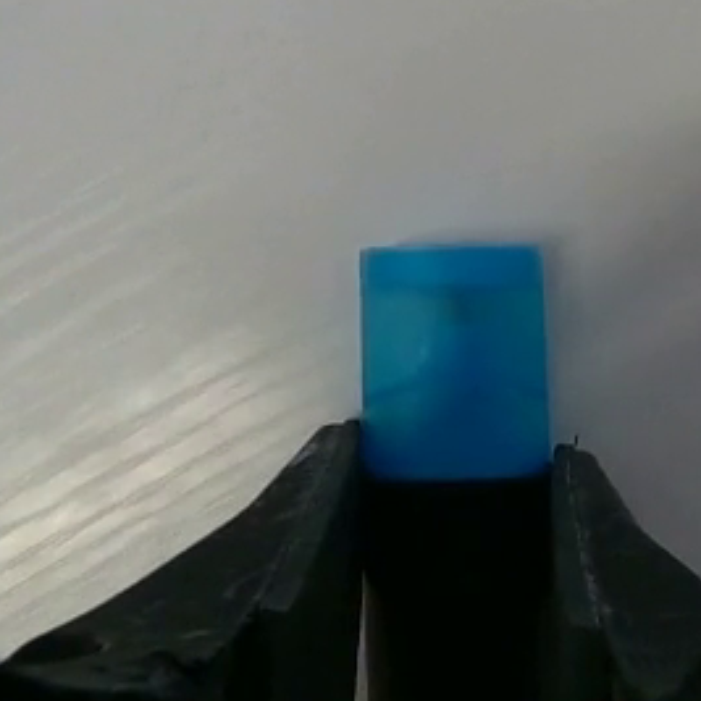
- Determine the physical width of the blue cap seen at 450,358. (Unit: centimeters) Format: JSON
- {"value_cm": 2.5}
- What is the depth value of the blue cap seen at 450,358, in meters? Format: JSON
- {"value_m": 0.136}
